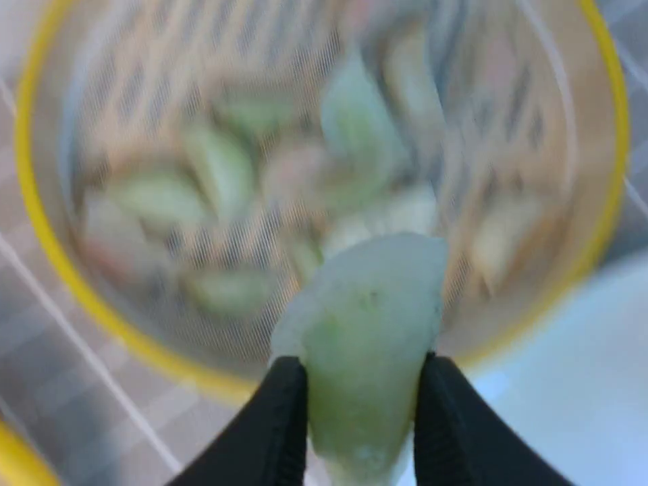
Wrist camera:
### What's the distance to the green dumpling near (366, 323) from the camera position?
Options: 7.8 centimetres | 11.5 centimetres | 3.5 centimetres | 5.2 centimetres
11.5 centimetres

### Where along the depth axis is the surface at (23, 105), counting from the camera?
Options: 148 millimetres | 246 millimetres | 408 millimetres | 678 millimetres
246 millimetres

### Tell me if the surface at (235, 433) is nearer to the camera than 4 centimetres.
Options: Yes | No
No

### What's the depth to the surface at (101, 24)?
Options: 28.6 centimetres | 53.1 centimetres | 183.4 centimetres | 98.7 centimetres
28.6 centimetres

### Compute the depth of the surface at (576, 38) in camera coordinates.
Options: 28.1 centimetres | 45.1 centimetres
28.1 centimetres

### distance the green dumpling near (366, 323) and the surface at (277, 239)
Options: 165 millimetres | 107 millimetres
165 millimetres

